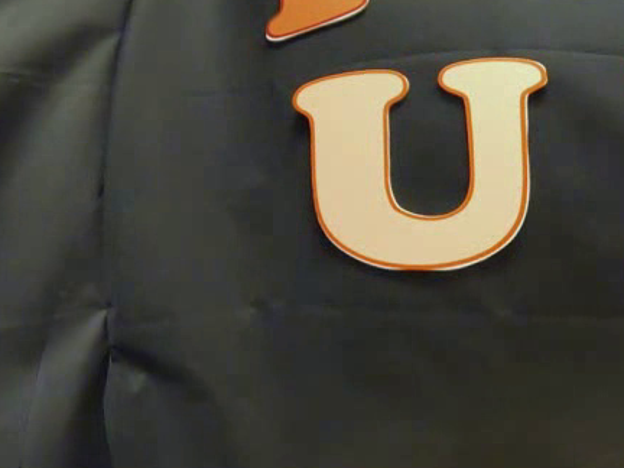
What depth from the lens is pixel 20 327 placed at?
565 mm

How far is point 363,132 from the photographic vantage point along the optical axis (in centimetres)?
64.7

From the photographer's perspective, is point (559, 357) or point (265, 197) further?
point (265, 197)

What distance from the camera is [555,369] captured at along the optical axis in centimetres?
51.6

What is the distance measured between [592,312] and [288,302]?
43.1 centimetres

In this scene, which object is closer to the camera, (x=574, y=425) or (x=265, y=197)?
(x=574, y=425)

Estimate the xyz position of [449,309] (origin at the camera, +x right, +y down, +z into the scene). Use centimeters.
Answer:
(18.3, 11.2, 58.5)

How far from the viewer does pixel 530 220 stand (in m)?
0.545

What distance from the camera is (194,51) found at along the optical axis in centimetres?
75.5

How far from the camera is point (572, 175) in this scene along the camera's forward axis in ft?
1.735

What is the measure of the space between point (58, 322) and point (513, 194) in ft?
2.198

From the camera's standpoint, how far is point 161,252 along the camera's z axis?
27.02 inches

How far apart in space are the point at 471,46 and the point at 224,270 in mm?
520

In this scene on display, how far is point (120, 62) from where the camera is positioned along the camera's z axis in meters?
0.749

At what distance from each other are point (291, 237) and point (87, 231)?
33.1 centimetres

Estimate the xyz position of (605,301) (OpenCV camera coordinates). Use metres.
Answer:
(0.370, 0.080, 0.496)

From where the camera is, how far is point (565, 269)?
1.710 ft

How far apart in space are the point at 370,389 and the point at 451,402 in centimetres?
11.9

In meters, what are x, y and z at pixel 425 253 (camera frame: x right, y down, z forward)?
(0.147, 0.027, 0.592)

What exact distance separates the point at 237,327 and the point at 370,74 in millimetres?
472
